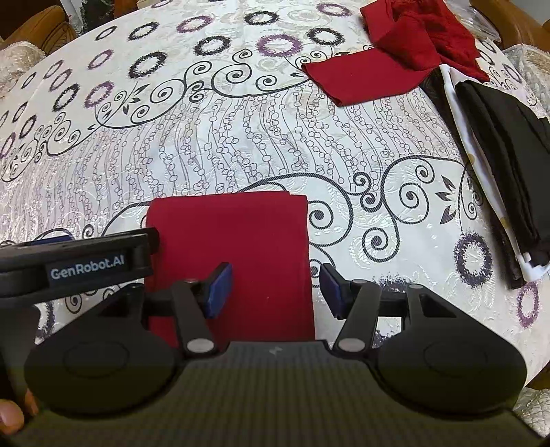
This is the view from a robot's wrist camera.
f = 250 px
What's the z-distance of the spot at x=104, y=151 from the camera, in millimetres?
256 mm
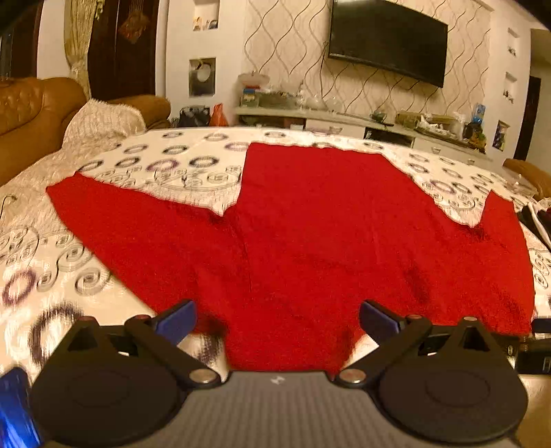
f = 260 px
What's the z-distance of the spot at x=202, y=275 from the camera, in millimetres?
207 mm
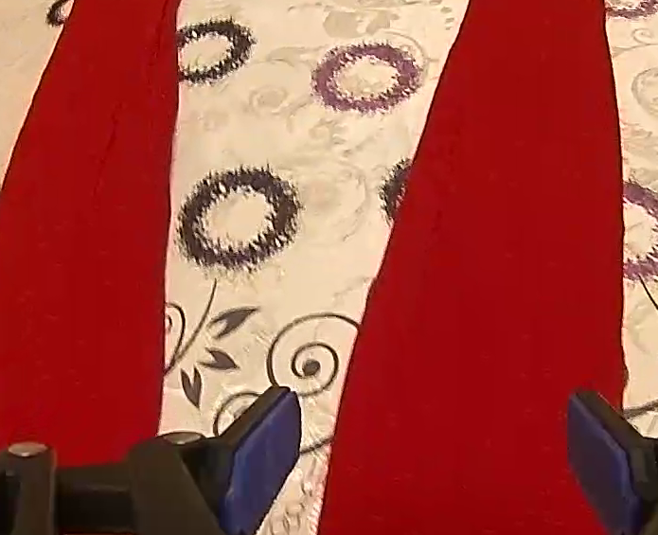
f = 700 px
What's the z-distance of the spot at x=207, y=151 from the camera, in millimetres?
410 mm
